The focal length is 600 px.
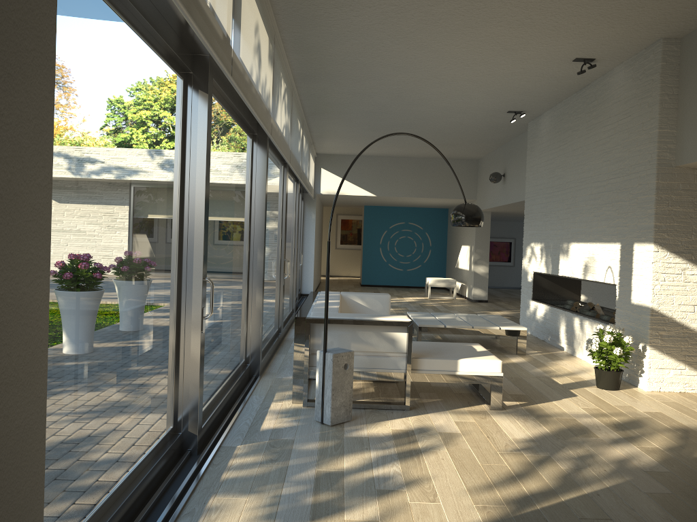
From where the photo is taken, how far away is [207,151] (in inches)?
132

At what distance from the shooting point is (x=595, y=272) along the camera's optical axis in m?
6.34

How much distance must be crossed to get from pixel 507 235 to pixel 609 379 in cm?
1259

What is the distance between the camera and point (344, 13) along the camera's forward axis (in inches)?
192

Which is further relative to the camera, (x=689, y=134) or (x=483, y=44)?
(x=483, y=44)

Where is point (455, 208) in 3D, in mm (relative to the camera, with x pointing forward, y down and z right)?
(5044, -376, 896)

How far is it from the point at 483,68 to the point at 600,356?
3.09m

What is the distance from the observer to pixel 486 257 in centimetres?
1292

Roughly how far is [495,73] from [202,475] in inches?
201

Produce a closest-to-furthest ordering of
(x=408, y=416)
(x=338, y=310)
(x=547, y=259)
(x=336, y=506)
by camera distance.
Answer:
(x=336, y=506), (x=408, y=416), (x=338, y=310), (x=547, y=259)

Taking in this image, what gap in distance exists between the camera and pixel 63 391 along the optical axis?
1987 mm

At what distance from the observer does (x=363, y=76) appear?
6.71 metres

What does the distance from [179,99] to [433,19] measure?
102 inches

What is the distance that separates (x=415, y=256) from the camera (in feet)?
53.6

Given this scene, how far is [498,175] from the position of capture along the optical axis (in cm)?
1063

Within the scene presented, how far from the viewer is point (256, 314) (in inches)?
206

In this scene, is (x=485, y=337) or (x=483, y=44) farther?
(x=485, y=337)

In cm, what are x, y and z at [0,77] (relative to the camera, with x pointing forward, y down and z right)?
(117, -34, -68)

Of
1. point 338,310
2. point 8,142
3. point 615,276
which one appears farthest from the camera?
point 615,276

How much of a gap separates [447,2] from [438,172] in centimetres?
838

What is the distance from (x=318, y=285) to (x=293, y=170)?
26.8 ft

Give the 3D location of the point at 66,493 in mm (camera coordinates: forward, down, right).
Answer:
(2034, 812, -951)

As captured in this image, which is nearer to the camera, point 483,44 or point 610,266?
point 483,44
